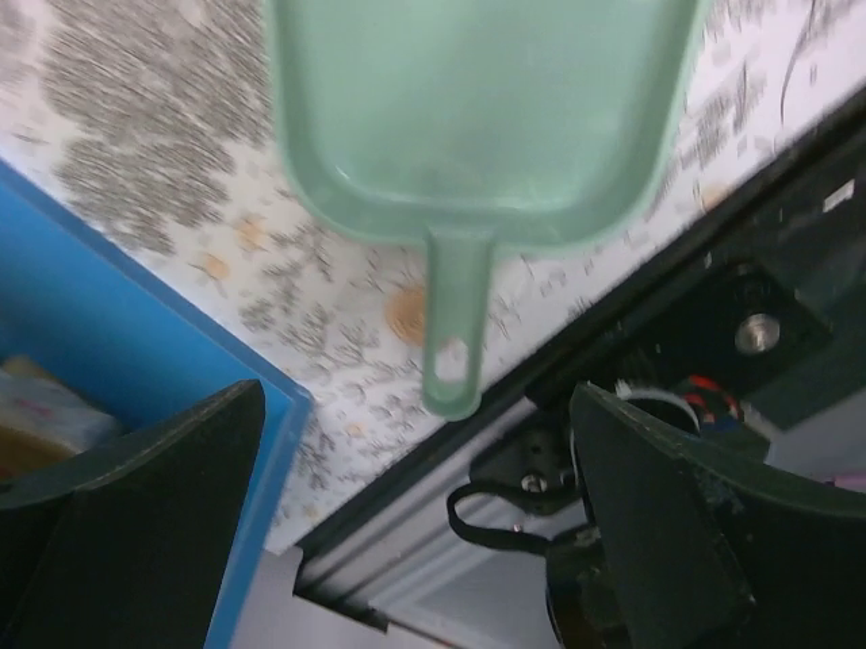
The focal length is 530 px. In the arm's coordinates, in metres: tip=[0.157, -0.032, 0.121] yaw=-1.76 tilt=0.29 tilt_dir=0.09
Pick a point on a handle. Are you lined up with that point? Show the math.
Handle: pixel (458, 256)
Going straight down, the gripper lands at: (435, 266)
Offset right in the picture: about 0.008 m
Offset up in the picture: about 0.004 m
Picture right, in the arm's axes = (cos(yaw), sin(yaw)) = (cos(-1.76), sin(-1.76)) = (-0.188, -0.982)
Picture up, in the arm's axes = (-sin(yaw), cos(yaw)) = (0.982, -0.188)
Move = offset right * picture right + offset up * picture up = 0.008 * (-0.188, -0.982) + 0.004 * (0.982, -0.188) = (0.002, -0.009) m
Target = tip + move = (0.157, -0.032) + (0.002, -0.009) = (0.159, -0.041) m
Distance to move = sqrt(0.002^2 + (-0.009)^2) = 0.009 m
Lined up (within 0.02 m)? 0.009 < 0.02, so yes
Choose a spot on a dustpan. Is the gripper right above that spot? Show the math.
Dustpan: pixel (462, 129)
Going straight down, the gripper lands at: (435, 266)
Offset right in the picture: about 0.007 m
Offset up in the picture: about 0.047 m
Picture right, in the arm's axes = (cos(yaw), sin(yaw)) = (cos(-1.76), sin(-1.76)) = (-0.188, -0.982)
Picture up, in the arm's axes = (-sin(yaw), cos(yaw)) = (0.982, -0.188)
Move = offset right * picture right + offset up * picture up = 0.007 * (-0.188, -0.982) + 0.047 * (0.982, -0.188) = (0.045, -0.016) m
Target = tip + move = (0.157, -0.032) + (0.045, -0.016) = (0.202, -0.048) m
Distance to move = sqrt(0.045^2 + (-0.016)^2) = 0.048 m
Lined up (within 0.02 m)? 0.048 >= 0.02, so no
